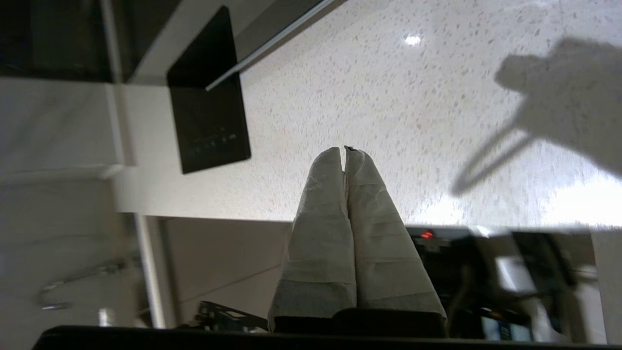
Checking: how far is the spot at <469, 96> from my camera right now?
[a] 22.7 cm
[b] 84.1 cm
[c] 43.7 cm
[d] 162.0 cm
a
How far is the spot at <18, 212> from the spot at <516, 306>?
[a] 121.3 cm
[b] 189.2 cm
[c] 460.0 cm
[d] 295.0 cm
b
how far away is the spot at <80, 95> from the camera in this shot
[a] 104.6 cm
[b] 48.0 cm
a
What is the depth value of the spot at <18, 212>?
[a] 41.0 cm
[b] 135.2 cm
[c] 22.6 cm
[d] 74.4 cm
b
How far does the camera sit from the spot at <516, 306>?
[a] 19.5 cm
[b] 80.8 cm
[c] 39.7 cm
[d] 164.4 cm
b
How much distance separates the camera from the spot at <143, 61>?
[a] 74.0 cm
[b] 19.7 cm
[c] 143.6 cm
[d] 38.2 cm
d
